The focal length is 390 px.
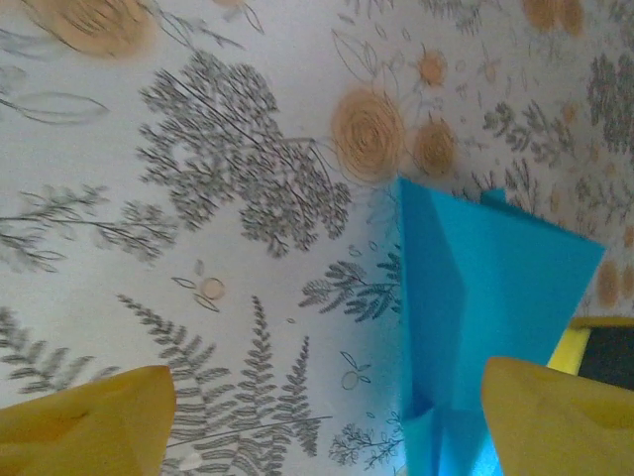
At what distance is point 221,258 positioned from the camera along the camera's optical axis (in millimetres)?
132

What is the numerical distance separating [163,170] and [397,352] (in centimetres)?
12.7

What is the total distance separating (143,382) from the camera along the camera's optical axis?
8.1cm

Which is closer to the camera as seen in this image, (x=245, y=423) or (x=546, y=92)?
(x=245, y=423)

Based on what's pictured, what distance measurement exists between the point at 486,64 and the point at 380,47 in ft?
0.257

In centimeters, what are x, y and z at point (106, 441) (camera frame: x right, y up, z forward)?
(-3.8, -3.6, 6.7)

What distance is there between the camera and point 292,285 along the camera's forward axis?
0.485 ft

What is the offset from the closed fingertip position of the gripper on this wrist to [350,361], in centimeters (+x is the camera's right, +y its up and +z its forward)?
(1.1, -1.8, 7.0)

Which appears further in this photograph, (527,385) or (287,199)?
(287,199)

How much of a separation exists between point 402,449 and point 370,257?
0.313 ft

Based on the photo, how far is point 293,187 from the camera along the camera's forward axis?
0.482 ft

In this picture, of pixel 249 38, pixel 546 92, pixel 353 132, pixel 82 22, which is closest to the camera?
pixel 82 22

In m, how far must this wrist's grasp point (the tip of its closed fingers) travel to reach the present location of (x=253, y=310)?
0.053

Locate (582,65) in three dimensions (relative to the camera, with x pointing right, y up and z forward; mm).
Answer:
(187, 123, 271)

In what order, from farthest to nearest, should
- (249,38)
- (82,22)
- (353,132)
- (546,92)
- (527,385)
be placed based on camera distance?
1. (546,92)
2. (353,132)
3. (249,38)
4. (82,22)
5. (527,385)

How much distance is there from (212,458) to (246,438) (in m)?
0.013

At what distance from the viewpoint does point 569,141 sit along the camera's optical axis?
0.864 ft

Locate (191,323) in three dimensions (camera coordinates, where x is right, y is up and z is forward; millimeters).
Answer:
(-43, -28, 127)

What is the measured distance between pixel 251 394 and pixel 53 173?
0.312ft

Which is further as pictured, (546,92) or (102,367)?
(546,92)

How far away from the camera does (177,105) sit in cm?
12.3

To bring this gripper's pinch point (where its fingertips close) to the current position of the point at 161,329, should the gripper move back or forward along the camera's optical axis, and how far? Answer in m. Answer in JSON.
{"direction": "forward", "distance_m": 0.029}

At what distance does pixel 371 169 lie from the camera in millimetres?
168

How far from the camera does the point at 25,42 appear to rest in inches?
4.00

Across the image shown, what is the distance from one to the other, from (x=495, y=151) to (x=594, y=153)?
12.7cm

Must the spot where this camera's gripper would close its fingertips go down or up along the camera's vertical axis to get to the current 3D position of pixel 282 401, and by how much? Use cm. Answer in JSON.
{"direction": "down", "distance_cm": 2.8}

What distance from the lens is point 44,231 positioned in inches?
4.13
